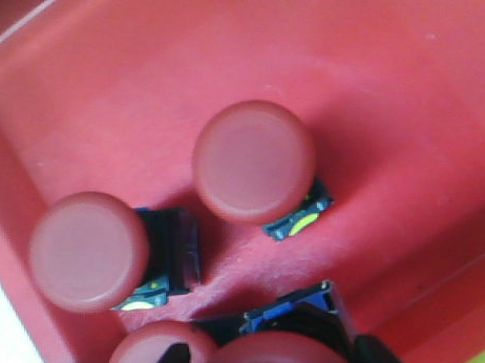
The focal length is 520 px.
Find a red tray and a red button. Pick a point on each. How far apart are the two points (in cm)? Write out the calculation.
Red tray: pixel (455, 114), depth ~ 22.1 cm
Red button: pixel (254, 156), depth ~ 15.6 cm
Gap in the image plane ~ 8.8 cm
Depth gap = 22.1 - 15.6 = 6.5 cm
Total distance = sqrt(gap in the image plane**2 + depth gap**2) = sqrt(8.8**2 + 6.5**2) = 10.9 cm
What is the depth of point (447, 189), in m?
0.220
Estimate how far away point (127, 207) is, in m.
0.165
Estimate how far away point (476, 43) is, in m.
0.222
